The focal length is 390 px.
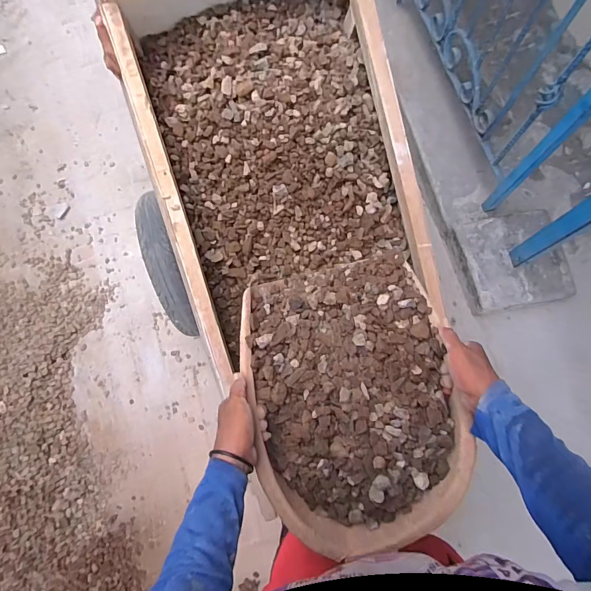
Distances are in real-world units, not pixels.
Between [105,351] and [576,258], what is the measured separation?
74.96 inches

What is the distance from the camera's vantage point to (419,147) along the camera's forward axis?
5.184 ft

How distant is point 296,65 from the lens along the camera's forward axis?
77.2cm

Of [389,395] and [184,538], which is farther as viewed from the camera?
[389,395]

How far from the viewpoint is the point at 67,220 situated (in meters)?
1.782

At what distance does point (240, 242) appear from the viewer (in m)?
0.850

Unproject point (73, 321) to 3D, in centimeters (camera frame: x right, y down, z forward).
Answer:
(-92.1, 10.9, 160.3)

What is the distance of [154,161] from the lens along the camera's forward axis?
71.7 centimetres

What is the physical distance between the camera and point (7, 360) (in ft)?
5.030

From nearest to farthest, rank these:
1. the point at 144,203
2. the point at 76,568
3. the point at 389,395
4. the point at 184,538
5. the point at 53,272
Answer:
the point at 184,538
the point at 389,395
the point at 144,203
the point at 76,568
the point at 53,272

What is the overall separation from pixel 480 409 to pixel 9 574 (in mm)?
1607

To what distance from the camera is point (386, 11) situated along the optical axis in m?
1.738

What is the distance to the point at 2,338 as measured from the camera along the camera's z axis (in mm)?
1605

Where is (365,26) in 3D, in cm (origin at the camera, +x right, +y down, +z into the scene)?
(13.4, -51.5, 73.8)

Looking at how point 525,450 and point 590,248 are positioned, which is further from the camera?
point 590,248

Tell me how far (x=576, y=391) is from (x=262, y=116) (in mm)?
1464

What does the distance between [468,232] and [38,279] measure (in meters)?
1.813

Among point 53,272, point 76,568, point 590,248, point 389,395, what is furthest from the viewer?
point 53,272

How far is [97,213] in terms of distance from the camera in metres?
1.772

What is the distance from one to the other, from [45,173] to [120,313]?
2.901 feet

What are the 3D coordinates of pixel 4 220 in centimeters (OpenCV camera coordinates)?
(-138.7, -35.6, 184.2)

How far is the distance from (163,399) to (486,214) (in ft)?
4.741

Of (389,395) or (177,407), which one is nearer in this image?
(389,395)
